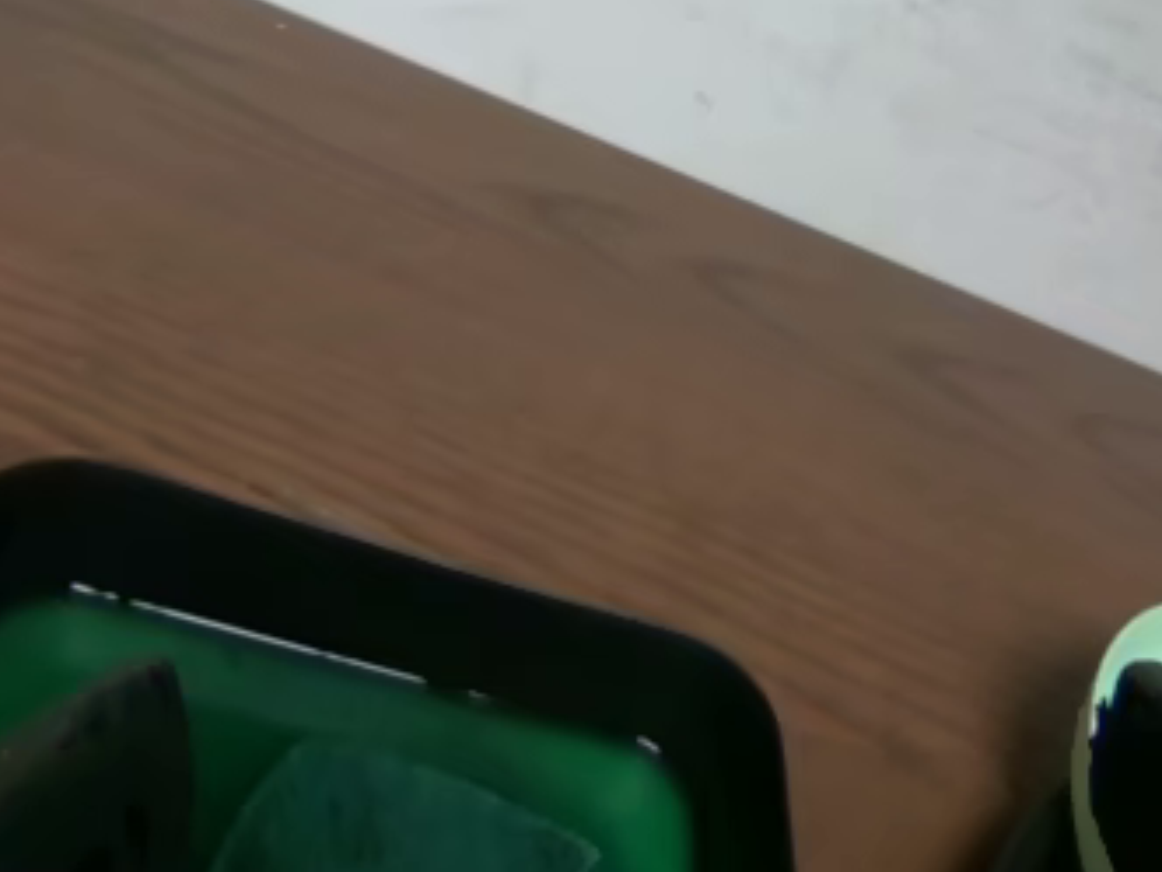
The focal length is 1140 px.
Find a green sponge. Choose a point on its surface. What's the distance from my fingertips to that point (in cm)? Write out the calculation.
Where the fingertips would meet: pixel (633, 720), depth ~ 9.5 cm
Green sponge: pixel (376, 856), depth ~ 21.8 cm
Ahead = object depth - fingertip depth = 21.8 - 9.5 = 12.3 cm
Right of the fingertips ~ -5.1 cm
Down from the fingertips ~ 7.0 cm
Straight-line distance = sqrt(ahead**2 + right**2 + down**2) = sqrt(12.3**2 + (-5.1)**2 + 7.0**2) = 15.0 cm
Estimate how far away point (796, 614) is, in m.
0.36
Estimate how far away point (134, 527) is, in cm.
26.2
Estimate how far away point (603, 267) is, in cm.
49.1
